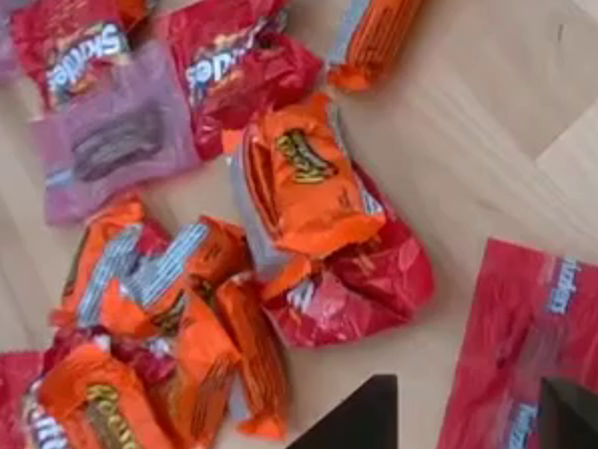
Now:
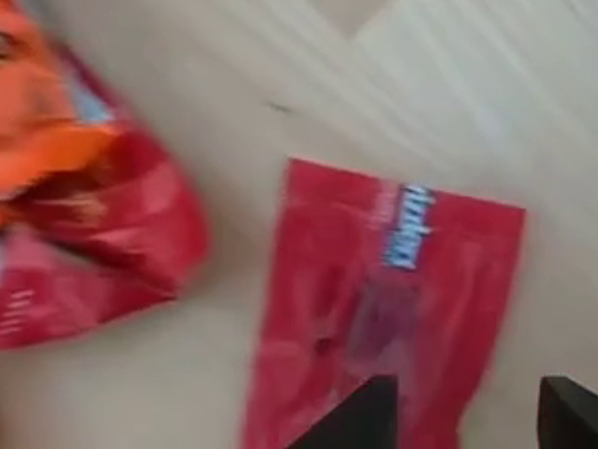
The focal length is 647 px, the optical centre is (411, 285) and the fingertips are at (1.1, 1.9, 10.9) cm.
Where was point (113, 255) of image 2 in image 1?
[377, 294]
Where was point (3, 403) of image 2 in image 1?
[301, 382]
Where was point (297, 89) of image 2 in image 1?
[497, 193]
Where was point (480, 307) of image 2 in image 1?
out of view
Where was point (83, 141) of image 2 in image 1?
[366, 225]
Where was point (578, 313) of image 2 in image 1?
out of view
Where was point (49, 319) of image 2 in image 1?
[337, 330]
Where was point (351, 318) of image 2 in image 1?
[521, 345]
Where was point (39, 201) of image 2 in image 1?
[339, 259]
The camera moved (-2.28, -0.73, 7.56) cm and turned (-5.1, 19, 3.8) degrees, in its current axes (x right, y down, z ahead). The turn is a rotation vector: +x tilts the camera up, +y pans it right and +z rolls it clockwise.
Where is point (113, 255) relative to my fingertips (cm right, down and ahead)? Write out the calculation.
In image 1: (377, 294)
Lens distortion: small
With the camera's turn undone = (377, 294) rotated by (5.1, -19, -3.8) degrees = (148, 244)
Disparity in x = 148 - 113 = 35 px
Pixels from centre = 148 - 411 = -263 px
Depth = (focal length * move right - pixels from centre * move ahead) / disparity = (647 * (-2.28) - (-263) * 7.56) / 35 = (-1475.16 - (-1988.28)) / 35 = 513.12 / 35 = 14.7 cm
Right of the camera = (x - centre x) * depth / focal length = (113 - 411) * 14.7 / 647 = -6.8 cm
Down from the camera = (y - centre y) * depth / focal length = (255 - 285) * 14.7 / 647 = -0.7 cm
From the fingertips = (right, down, depth) - fingertips = (-6.8, -0.7, 14.7) - (1.1, 1.9, 10.9) = (-7.9, -2.6, 3.8) cm
Between the fingers? no
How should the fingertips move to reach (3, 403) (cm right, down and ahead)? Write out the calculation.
In image 1: (301, 382)
Lens distortion: small
With the camera's turn undone = (301, 382) rotated by (5.1, -19, -3.8) degrees = (66, 347)
Disparity in x = 66 - 3 = 63 px
Pixels from centre = 66 - 411 = -345 px
Depth = (focal length * move right - pixels from centre * move ahead) / disparity = (647 * (-2.28) - (-345) * 7.56) / 63 = (-1475.16 - (-2608.2)) / 63 = 1133.04 / 63 = 18.0 cm
Right of the camera = (x - centre x) * depth / focal length = (3 - 411) * 18.0 / 647 = -11.4 cm
Down from the camera = (y - centre y) * depth / focal length = (403 - 285) * 18.0 / 647 = 3.3 cm
From the fingertips = (right, down, depth) - fingertips = (-11.4, 3.3, 18.0) - (1.1, 1.9, 10.9) = (-12.5, 1.4, 7.1) cm
Between the fingers? no
